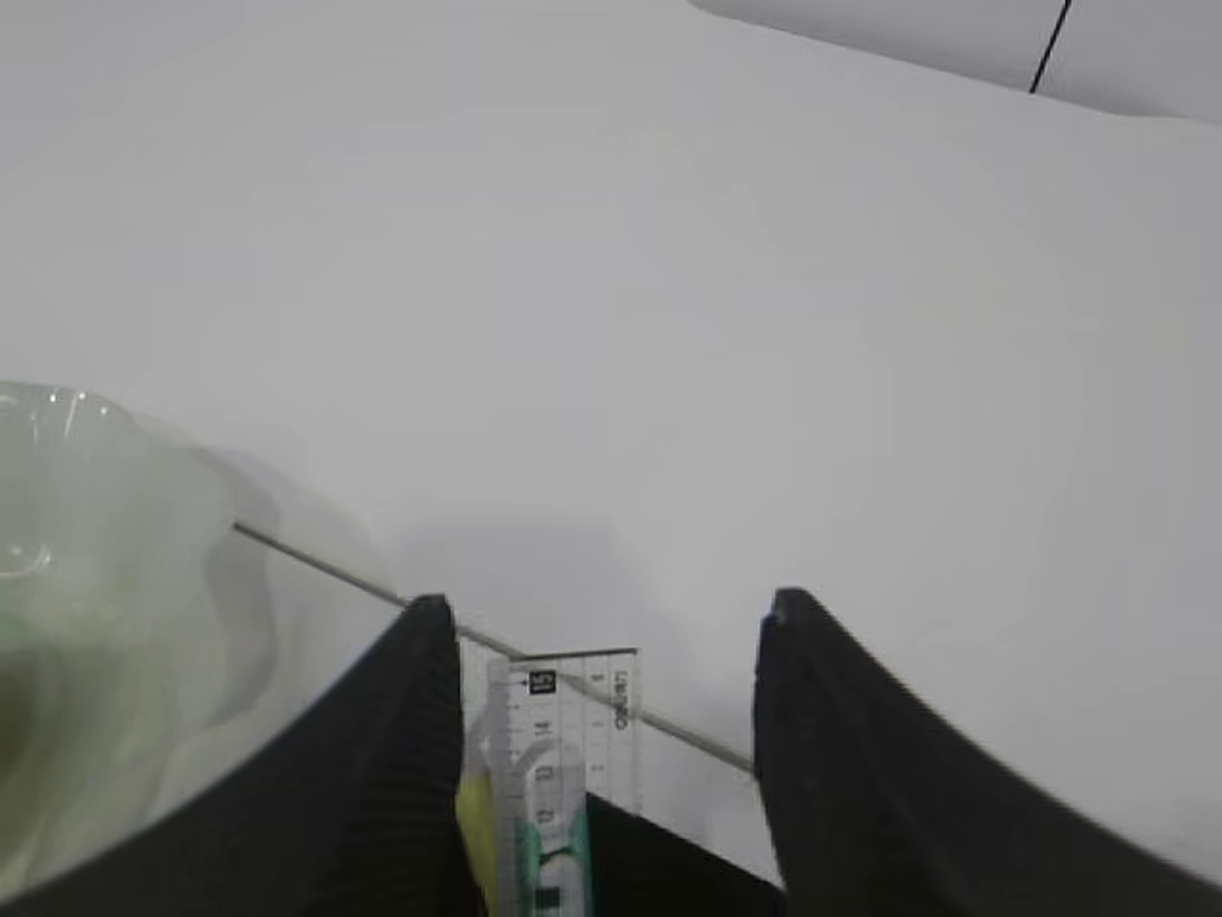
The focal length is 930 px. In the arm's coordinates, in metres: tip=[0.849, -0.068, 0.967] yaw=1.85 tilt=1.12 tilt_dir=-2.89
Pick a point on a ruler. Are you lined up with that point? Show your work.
Ruler: pixel (548, 854)
Spot straight below the gripper: (575, 838)
Error right in the picture ≈ -0.006 m
Error up in the picture ≈ -0.002 m
Picture right, in the arm's axes = (cos(yaw), sin(yaw)) = (cos(1.85), sin(1.85)) = (-0.276, 0.961)
Picture up, in the arm's axes = (-sin(yaw), cos(yaw)) = (-0.961, -0.276)
Move = error right × picture right + error up × picture up = -0.006 × (-0.276, 0.961) + (-0.002) × (-0.961, -0.276) = (0.004, -0.005) m
New position = tip + move = (0.849, -0.068) + (0.004, -0.005) = (0.853, -0.073) m
Length of the move = √(0.004² + (-0.005)²) = 0.006 m
Lined up (within 0.02 m)? 0.006 < 0.02, so yes
